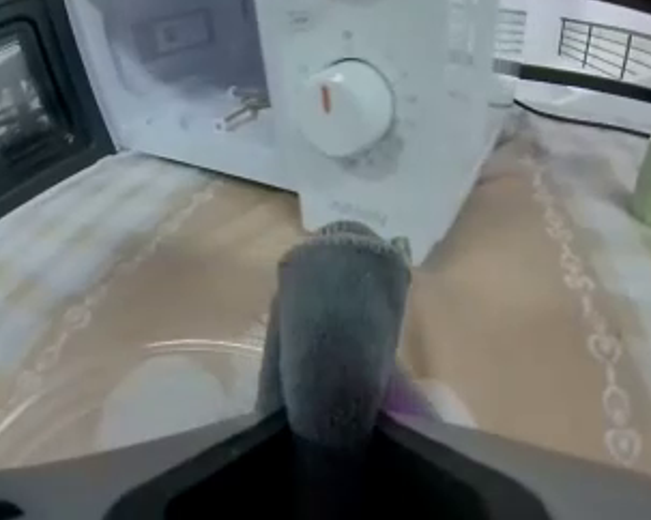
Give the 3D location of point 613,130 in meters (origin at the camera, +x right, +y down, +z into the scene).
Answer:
(0.413, -0.184, 0.348)

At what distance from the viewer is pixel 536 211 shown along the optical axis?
22.1 centimetres

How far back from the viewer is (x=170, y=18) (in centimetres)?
35.9

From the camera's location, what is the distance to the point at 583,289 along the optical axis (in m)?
0.163

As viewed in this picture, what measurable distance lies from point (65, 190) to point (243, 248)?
0.291m

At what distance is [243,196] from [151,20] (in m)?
0.320

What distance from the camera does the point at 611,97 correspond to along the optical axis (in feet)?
1.538

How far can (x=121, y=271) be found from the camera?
21.0cm

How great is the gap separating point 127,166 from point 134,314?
0.857 ft

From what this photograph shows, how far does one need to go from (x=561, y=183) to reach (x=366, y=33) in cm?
24.6

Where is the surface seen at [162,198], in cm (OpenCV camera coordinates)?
(-15.5, -5.7, 28.3)

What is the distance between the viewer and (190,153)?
304 mm

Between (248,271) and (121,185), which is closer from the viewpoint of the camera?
(248,271)

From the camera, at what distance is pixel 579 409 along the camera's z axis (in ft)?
0.376

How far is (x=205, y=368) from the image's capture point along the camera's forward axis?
150mm

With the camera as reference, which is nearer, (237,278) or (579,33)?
(237,278)

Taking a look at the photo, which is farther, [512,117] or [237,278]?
[512,117]
